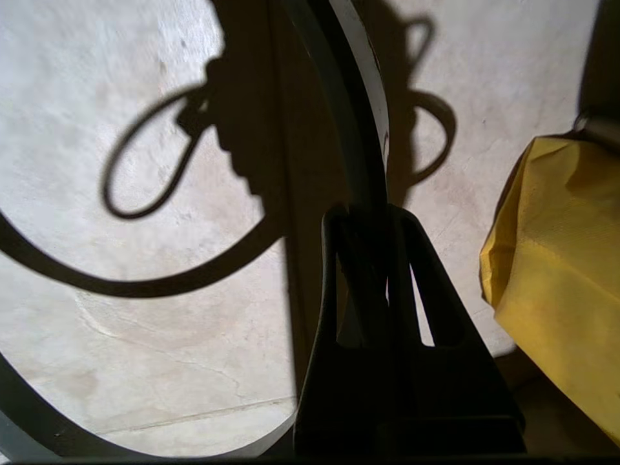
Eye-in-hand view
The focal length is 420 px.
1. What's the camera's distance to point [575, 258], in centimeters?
It's about 25 centimeters away.
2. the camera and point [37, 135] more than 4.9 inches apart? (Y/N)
Y
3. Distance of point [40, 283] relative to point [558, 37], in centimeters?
Close to 39 centimeters.
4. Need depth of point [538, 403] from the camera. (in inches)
16 inches or so.
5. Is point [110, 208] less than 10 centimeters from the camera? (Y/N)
N
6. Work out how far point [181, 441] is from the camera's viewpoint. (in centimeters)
Roughly 40 centimeters.
